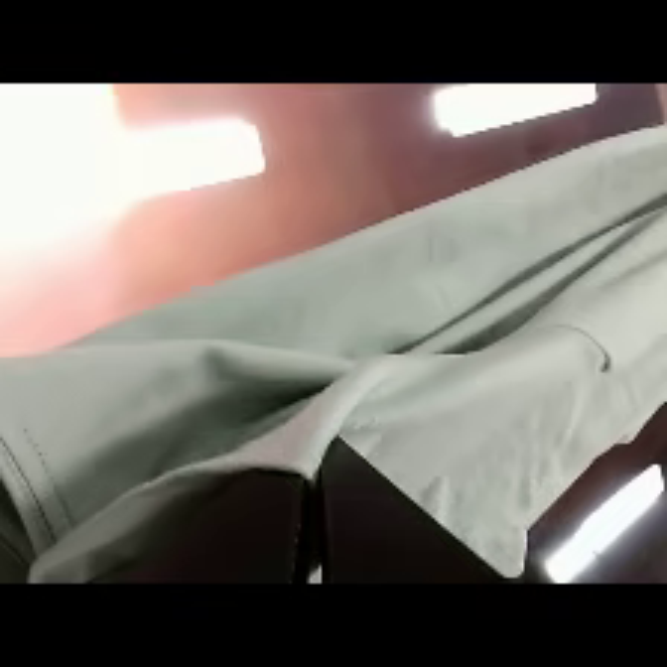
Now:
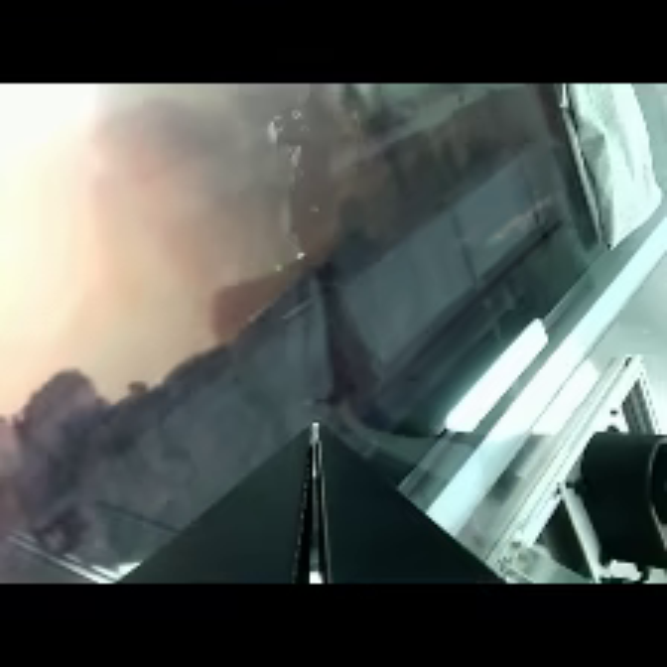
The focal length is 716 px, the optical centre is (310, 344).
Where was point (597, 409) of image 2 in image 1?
out of view
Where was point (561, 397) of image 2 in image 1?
out of view
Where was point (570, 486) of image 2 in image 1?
out of view
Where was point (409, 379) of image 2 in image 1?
out of view
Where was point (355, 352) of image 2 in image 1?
out of view
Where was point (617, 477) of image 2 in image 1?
out of view
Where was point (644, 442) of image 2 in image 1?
out of view
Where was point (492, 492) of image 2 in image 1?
out of view
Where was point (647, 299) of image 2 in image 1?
out of view
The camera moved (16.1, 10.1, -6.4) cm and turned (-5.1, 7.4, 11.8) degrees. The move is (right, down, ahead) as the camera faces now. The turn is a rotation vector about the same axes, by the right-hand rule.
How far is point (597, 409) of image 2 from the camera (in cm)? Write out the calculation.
In image 1: out of view, so can't triangulate
Depth: about 80.7 cm
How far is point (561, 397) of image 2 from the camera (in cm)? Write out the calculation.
In image 1: out of view, so can't triangulate
Depth: about 77.7 cm
